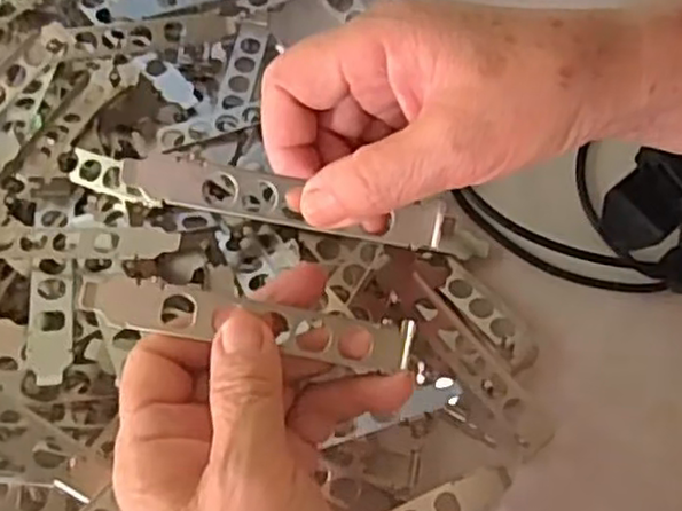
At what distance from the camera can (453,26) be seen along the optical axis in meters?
0.276

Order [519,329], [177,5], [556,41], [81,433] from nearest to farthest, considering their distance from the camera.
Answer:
[556,41] → [81,433] → [519,329] → [177,5]

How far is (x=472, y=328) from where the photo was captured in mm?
396

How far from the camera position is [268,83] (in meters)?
0.297

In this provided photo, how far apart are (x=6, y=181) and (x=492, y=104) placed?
0.267 meters

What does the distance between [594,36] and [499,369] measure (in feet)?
0.551

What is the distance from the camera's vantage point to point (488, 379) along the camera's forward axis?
378 millimetres

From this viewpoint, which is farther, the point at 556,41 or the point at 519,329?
the point at 519,329

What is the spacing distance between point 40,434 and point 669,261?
1.012 feet

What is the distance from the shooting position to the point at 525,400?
377 mm

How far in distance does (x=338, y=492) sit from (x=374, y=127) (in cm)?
16.0

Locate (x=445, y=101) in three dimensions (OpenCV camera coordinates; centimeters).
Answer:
(3.6, -5.3, 27.9)

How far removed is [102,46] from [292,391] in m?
0.268

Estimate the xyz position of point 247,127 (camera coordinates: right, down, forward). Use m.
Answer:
(-0.052, -0.071, 0.457)

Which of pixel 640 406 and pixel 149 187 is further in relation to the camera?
pixel 640 406

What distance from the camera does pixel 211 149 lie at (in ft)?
1.493

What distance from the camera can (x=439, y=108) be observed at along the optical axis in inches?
10.87

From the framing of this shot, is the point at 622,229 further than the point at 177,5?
No

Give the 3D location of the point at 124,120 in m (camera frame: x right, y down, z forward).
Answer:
(-0.125, -0.078, 0.480)

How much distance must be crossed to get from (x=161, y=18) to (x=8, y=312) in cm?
19.3

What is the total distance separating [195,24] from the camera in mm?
477

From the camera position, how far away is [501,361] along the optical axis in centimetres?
38.5

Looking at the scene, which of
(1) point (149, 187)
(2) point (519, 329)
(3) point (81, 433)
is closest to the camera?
(1) point (149, 187)
